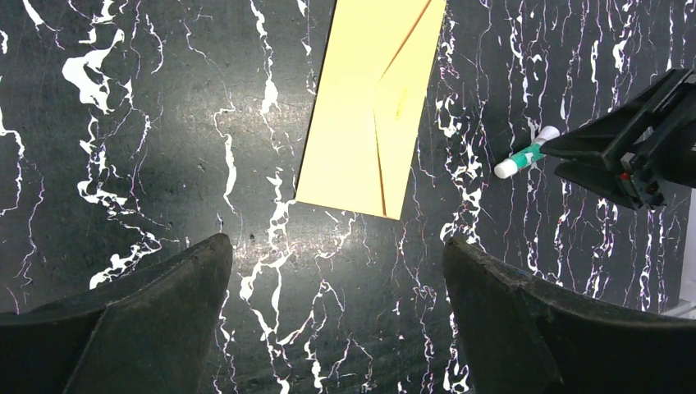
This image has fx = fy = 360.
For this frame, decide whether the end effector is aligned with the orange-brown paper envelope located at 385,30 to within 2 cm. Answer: No.
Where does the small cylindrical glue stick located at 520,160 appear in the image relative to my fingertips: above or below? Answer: Above.
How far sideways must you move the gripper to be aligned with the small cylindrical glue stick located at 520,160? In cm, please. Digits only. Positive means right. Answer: 20.3
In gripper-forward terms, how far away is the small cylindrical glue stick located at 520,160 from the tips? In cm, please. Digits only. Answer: 20.6
